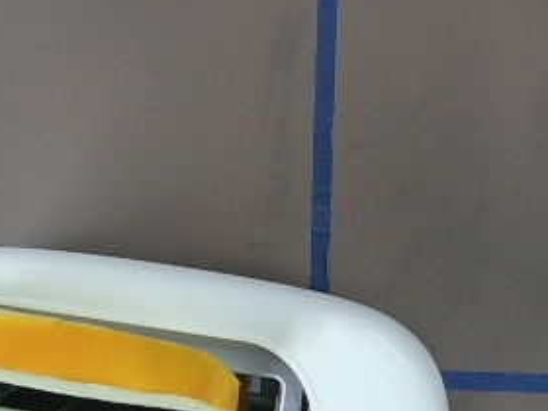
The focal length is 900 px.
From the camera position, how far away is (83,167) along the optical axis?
47.7 cm

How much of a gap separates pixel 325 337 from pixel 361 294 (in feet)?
0.54

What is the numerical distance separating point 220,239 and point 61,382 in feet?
0.75

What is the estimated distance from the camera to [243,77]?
1.566 ft

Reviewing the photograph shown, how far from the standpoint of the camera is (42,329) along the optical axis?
0.771ft

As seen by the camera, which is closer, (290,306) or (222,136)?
(290,306)

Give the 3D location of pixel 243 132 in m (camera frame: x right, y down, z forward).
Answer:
(-0.016, -0.038, 0.476)

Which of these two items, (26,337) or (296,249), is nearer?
(26,337)

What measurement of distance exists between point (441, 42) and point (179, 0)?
13.7cm

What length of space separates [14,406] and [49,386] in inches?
2.20

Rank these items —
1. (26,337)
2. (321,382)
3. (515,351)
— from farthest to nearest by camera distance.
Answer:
(515,351)
(321,382)
(26,337)

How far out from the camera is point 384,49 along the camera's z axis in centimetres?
47.7

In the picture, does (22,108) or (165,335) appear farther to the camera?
(22,108)

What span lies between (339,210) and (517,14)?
0.13 m

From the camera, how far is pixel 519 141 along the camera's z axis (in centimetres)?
47.5

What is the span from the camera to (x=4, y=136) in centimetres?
47.8

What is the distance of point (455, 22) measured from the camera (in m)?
0.48

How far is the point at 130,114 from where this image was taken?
0.48 metres

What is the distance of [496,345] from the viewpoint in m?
0.47

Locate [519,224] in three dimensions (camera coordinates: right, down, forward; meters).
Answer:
(0.126, 0.010, 0.473)

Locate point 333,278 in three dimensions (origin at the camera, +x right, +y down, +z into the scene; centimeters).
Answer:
(3.1, 3.8, 47.3)

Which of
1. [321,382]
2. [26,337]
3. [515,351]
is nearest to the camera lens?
[26,337]

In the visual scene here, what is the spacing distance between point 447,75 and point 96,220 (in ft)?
0.64
